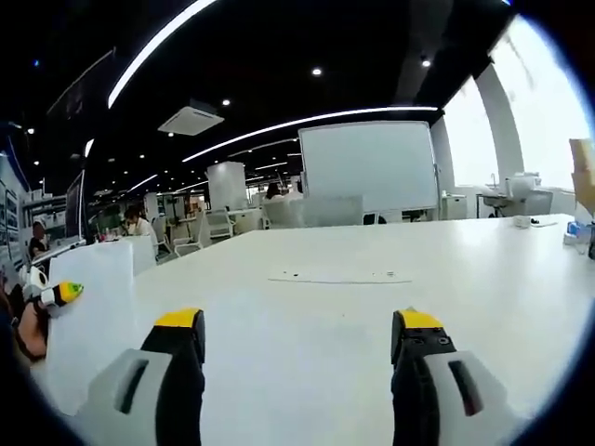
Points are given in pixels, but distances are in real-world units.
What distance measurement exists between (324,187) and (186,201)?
194.45 inches

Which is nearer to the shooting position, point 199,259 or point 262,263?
point 262,263

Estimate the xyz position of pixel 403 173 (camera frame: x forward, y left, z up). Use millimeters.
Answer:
(1079, -671, 332)

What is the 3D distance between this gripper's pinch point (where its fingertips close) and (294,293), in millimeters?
221

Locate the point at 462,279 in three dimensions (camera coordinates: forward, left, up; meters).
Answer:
(0.255, -0.302, -0.099)

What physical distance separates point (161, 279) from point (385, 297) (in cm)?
55.0

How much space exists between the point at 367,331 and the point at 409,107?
176.22 inches

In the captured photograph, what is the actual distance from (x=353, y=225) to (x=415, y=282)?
70.8 cm

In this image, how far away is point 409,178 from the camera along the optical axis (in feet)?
3.53

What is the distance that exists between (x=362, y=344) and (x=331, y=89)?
3831 mm

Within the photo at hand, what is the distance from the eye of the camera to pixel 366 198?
45.64 inches

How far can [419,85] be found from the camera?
7.744ft

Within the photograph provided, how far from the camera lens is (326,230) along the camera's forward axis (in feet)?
2.86

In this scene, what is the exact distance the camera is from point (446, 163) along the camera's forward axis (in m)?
3.43

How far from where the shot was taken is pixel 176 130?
107.92 inches

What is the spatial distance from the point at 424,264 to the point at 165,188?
20.204ft

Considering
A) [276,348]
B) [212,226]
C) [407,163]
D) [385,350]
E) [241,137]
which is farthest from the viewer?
[241,137]

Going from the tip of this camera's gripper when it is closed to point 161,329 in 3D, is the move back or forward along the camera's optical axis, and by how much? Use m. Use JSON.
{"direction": "back", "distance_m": 0.060}

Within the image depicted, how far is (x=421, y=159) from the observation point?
1034 mm

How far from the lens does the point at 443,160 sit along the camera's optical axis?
3533 millimetres

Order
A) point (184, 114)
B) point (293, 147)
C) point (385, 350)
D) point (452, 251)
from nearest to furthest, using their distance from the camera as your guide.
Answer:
point (385, 350) → point (452, 251) → point (184, 114) → point (293, 147)

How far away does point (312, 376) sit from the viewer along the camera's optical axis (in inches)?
5.87

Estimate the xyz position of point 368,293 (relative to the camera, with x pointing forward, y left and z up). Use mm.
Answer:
(300, -118, -113)

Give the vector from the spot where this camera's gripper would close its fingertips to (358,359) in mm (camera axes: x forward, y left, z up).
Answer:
(36, -52, -85)

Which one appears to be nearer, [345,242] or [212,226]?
[345,242]

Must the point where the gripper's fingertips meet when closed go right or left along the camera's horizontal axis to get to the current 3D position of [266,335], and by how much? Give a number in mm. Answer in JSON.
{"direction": "left", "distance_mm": 52}

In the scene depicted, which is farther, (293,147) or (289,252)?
(293,147)
